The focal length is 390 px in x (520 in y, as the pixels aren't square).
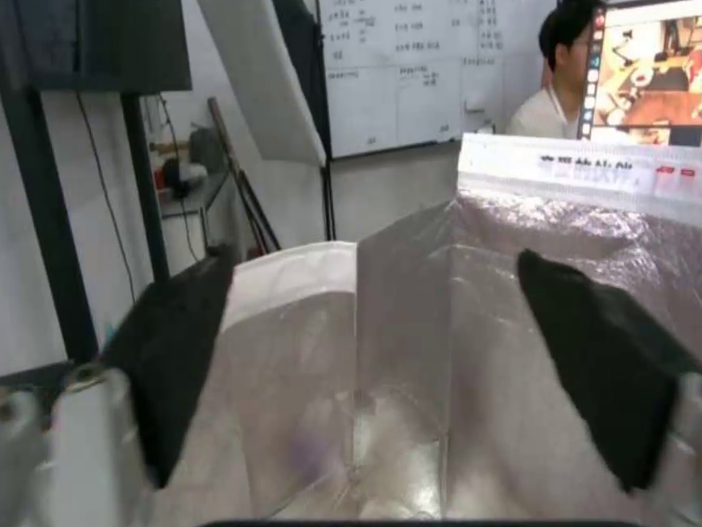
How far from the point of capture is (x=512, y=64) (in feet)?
9.085

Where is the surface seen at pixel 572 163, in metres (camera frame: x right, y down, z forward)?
(0.133, -0.045, 0.239)

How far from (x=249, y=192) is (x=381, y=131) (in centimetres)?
98.4

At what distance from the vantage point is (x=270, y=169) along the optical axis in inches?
112.57

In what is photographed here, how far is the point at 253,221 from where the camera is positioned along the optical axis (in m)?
2.859

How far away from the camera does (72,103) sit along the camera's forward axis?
96.2cm

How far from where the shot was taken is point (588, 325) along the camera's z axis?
0.100m

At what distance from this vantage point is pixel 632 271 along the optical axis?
0.756 feet

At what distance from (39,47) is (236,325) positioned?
67.6 cm

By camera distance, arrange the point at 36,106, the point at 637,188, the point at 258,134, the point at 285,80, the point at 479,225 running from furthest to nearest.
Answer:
the point at 258,134, the point at 285,80, the point at 36,106, the point at 479,225, the point at 637,188

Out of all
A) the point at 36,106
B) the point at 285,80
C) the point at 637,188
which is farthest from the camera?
the point at 285,80

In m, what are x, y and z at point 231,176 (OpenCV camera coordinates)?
(-0.830, -0.458, 2.748)

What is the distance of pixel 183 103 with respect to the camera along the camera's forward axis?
2.481 meters

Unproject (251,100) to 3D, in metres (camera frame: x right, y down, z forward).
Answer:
(-0.440, -0.543, 1.752)

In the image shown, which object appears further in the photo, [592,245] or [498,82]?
[498,82]

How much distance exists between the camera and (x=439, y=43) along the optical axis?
2.676 metres

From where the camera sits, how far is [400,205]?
2.951 m

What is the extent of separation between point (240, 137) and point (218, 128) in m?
0.170

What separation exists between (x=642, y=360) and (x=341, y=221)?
2855 mm

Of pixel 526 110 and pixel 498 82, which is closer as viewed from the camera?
pixel 526 110

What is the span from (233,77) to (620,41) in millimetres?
1431

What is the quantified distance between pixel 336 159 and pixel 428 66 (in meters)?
0.776

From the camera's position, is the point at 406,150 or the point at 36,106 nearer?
the point at 36,106
